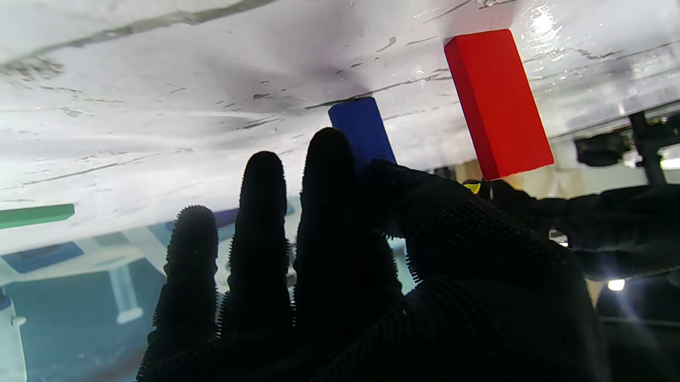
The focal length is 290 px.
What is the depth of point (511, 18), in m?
0.085
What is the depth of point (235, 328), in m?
0.094
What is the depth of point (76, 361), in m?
0.448
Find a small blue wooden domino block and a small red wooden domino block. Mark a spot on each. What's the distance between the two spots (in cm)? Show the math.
Small blue wooden domino block: at (360, 130), depth: about 11.2 cm
Small red wooden domino block: at (497, 101), depth: about 8.5 cm
Gap in the image plane: about 3.7 cm
Depth gap = 11.2 - 8.5 = 2.7 cm
Straight-line distance = sqrt(gap in the image plane^2 + depth gap^2) = sqrt(3.7^2 + 2.7^2) = 4.6 cm
